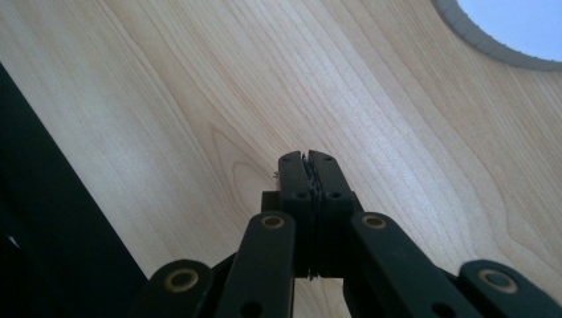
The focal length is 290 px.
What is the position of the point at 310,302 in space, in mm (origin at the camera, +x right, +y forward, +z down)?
(21, 199, 100)

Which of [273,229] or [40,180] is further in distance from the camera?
[40,180]

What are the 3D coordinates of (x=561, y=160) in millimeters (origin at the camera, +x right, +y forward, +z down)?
(186, 190, 2)

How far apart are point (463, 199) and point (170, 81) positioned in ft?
0.71

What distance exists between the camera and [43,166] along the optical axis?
0.744ft

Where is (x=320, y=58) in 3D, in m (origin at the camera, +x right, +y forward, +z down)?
(0.027, 0.196, -0.068)

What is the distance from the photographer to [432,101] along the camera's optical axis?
193mm

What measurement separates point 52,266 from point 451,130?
32.9 centimetres

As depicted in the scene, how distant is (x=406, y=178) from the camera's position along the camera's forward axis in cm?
19.5

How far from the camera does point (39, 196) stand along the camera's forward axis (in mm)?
232

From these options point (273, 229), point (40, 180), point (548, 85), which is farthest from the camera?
point (40, 180)

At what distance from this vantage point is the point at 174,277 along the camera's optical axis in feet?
0.18

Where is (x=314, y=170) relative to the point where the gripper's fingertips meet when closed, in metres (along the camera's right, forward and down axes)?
(0.004, -0.003, -0.002)

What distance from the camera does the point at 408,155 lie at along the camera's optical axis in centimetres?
19.5

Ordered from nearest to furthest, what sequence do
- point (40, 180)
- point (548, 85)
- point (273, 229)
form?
point (273, 229) < point (548, 85) < point (40, 180)

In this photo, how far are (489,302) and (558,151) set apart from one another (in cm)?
20.7

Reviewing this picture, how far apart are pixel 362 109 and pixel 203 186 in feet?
0.40

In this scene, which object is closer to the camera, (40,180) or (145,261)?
(145,261)

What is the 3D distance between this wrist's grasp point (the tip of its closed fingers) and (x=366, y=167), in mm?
97

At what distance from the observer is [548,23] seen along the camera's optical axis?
178 mm

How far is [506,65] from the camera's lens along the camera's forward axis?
0.19 meters

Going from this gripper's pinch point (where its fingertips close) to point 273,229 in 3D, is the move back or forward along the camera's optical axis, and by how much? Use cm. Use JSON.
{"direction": "back", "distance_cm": 4.2}

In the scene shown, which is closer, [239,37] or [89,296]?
[239,37]

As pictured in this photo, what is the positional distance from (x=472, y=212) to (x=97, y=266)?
0.28 metres

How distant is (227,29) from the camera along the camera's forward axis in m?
0.20

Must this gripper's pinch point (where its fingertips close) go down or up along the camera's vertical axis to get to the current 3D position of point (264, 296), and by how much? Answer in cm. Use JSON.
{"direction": "down", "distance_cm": 1.7}

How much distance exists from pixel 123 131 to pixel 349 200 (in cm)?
18.1
